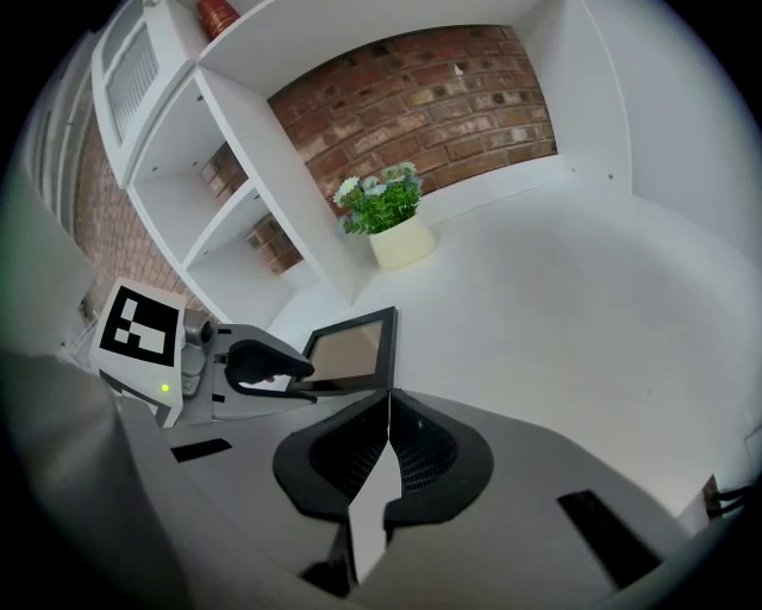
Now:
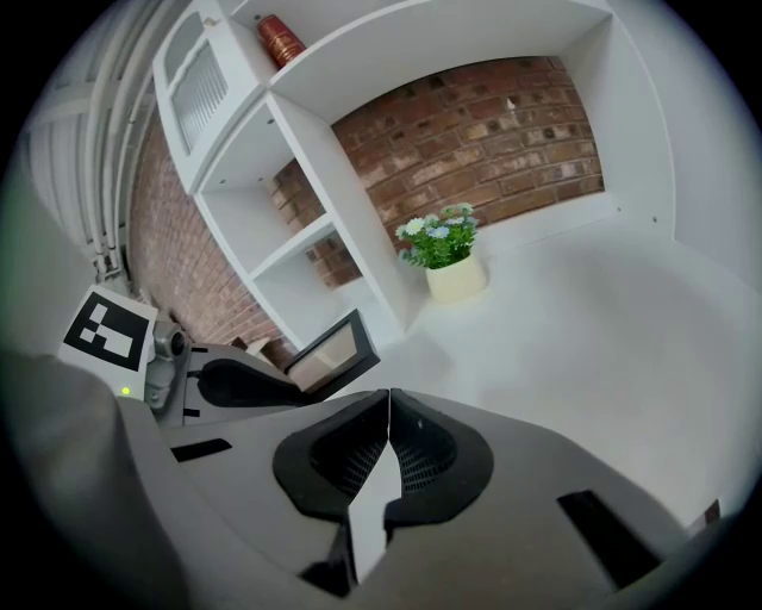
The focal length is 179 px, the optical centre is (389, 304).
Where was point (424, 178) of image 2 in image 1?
[367, 146]
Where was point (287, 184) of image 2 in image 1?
[225, 167]
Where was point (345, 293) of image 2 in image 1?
[291, 277]
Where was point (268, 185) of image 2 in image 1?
[205, 170]
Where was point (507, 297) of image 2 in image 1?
[458, 256]
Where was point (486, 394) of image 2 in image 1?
[437, 359]
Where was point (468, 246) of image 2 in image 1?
[413, 206]
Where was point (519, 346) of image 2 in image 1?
[472, 301]
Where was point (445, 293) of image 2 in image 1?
[390, 259]
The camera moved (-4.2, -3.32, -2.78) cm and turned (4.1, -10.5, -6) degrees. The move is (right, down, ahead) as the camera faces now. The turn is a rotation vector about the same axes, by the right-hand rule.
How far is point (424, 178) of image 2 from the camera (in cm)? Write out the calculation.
Same point in image 1: (367, 146)
Lens distortion: too large to triangulate
Estimated depth ≈ 43.8 cm
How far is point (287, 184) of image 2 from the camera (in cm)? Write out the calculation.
Same point in image 1: (225, 167)
Lens distortion: too large to triangulate
Estimated depth ≈ 49.1 cm
